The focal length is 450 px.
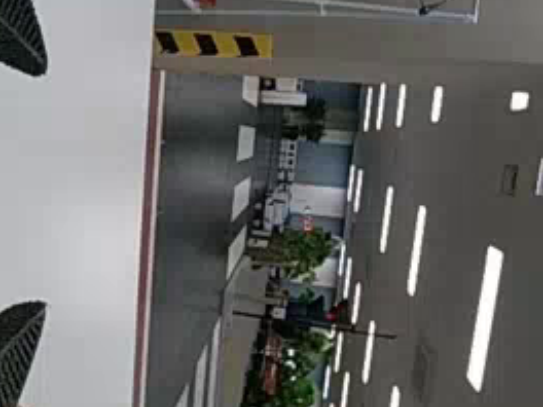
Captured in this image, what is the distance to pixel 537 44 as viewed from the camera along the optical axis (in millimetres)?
1893

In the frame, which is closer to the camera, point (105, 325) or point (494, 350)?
point (105, 325)

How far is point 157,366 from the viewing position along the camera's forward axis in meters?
3.733

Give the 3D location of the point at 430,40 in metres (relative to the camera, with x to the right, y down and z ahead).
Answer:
(0.665, -0.690, 1.922)

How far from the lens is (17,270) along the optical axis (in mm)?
305

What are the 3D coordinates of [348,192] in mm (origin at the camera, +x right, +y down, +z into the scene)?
(2069, -317, 12498)

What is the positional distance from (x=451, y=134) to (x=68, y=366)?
5708 millimetres

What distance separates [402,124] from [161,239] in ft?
19.740

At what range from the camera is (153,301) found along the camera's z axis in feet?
11.281

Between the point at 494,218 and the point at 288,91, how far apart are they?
5.613m

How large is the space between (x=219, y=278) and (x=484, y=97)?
12.632 feet

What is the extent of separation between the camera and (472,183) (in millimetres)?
4740

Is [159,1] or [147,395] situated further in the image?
[147,395]

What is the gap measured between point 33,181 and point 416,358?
6.227 meters

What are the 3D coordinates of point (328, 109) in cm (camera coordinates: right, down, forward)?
(152.0, -258.1, 1240.8)

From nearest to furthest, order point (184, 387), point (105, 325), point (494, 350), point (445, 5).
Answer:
point (105, 325)
point (445, 5)
point (494, 350)
point (184, 387)

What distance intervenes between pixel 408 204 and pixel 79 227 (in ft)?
23.633

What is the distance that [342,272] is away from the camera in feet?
39.407

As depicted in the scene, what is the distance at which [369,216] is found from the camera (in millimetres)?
10607

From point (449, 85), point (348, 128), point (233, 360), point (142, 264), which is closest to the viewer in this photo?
point (449, 85)

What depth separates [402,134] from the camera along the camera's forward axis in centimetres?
818.2

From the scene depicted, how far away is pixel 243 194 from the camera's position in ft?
25.284

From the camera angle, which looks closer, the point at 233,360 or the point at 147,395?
the point at 147,395
